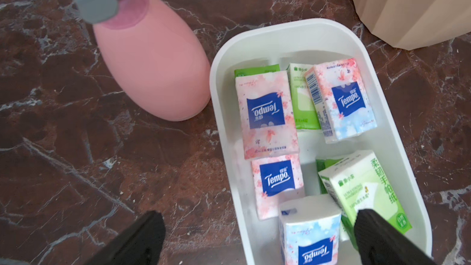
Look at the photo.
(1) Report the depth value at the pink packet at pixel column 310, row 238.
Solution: 7.0 inches.
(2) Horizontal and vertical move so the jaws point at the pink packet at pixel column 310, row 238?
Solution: Right 1.8 inches, down 3.5 inches.
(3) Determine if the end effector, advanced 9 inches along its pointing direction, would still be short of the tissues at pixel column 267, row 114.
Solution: No.
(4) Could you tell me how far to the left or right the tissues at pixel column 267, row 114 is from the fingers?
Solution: Right 0.3 inches.
